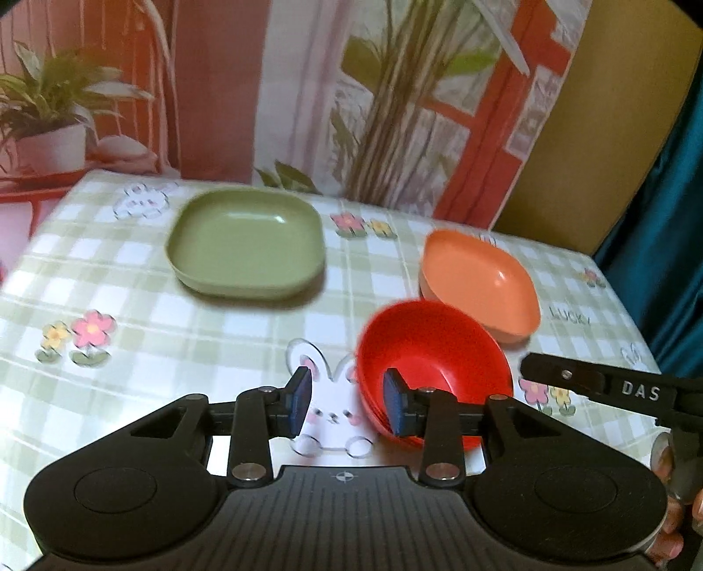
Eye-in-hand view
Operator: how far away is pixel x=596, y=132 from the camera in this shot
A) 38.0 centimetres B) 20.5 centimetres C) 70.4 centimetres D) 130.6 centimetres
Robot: A
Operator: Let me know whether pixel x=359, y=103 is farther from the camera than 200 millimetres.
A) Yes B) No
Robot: A
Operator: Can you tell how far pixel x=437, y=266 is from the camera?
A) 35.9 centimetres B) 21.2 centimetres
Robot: A
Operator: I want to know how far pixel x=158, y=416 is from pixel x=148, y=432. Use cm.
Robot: 0.7 centimetres
